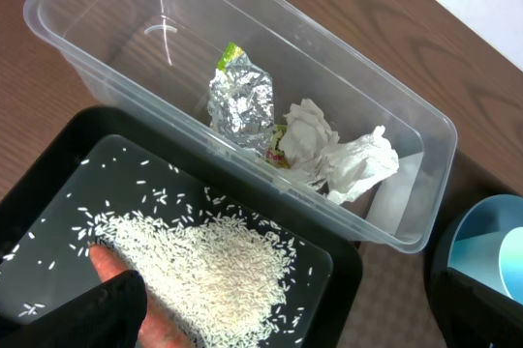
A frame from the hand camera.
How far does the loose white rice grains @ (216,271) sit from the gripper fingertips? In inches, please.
The gap is 7.7 in.

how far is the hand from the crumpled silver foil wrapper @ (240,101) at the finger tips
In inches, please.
approx 8.7 in

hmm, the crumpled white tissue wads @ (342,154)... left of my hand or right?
Right, as far as I can tell.

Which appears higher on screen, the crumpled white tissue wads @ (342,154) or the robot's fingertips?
The crumpled white tissue wads @ (342,154) is higher in the picture.

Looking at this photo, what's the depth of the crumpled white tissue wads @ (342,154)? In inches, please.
Roughly 11.2 in from the viewpoint.

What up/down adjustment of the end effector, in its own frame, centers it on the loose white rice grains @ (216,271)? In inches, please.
The gripper should go 4.9 in down.

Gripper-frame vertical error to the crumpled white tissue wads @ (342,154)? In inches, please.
Shift 1.4 in down.

